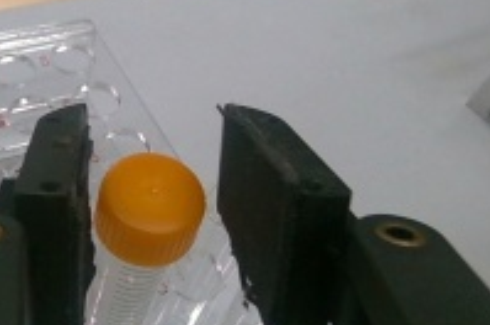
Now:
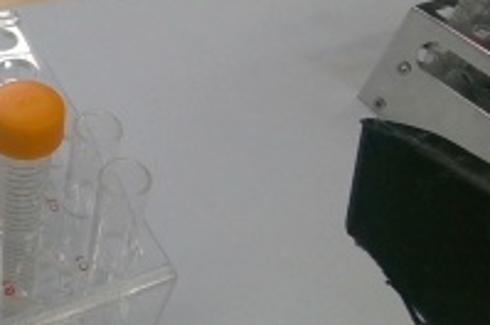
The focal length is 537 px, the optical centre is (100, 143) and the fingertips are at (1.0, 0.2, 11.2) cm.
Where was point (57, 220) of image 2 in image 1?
[167, 304]
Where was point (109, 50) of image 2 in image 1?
[179, 50]
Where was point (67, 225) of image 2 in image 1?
[180, 311]
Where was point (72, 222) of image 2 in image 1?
[187, 308]
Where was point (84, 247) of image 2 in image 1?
out of view
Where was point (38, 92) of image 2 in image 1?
[168, 177]
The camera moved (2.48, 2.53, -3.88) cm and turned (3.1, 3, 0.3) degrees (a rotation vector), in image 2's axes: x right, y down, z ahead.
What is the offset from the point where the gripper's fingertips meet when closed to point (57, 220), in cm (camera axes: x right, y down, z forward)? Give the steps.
Match in image 1: (167, 304)
Lens distortion: small
With the camera's turn undone = (167, 304) rotated by (-3.1, -3, -0.3) degrees = (140, 335)
Shift in y = 335 − 220 = 115 px
Pixels from centre = 335 − 143 = 192 px
Depth = (focal length × move down − pixels from centre × move ahead) ÷ shift = (537 × 2.53 − 192 × (-3.88)) ÷ 115 = (1358.61 − (-744.96)) ÷ 115 = 2103.57 ÷ 115 = 18.3 cm
Right of the camera = (x − centre x) × depth ÷ focal length = (57 − 100) × 18.3 ÷ 537 = -1.5 cm
Down from the camera = (y − centre y) × depth ÷ focal length = (220 − 143) × 18.3 ÷ 537 = 2.6 cm
From the fingertips = (right, down, depth) − fingertips = (-1.5, 2.6, 18.3) − (1.0, 0.2, 11.2) = (-2.5, 2.4, 7.1) cm
Is that point where the fingertips would close? no
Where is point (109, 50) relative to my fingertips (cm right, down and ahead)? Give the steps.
Match in image 1: (179, 50)
Lens distortion: small
With the camera's turn undone = (179, 50) rotated by (-3.1, -3, -0.3) degrees = (150, 80)
Shift in x = 150 − 109 = 41 px
Pixels from centre = 150 − 100 = 50 px
Depth = (focal length × move right − pixels from centre × move ahead) ÷ shift = (537 × 2.48 − 50 × (-3.88)) ÷ 41 = (1331.76 − (-194)) ÷ 41 = 1525.76 ÷ 41 = 37.2 cm
Right of the camera = (x − centre x) × depth ÷ focal length = (109 − 100) × 37.2 ÷ 537 = 0.6 cm
Down from the camera = (y − centre y) × depth ÷ focal length = (50 − 143) × 37.2 ÷ 537 = -6.4 cm
From the fingertips = (right, down, depth) − fingertips = (0.6, -6.4, 37.2) − (1.0, 0.2, 11.2) = (-0.4, -6.6, 26.0) cm
Is that point where the fingertips would close? no
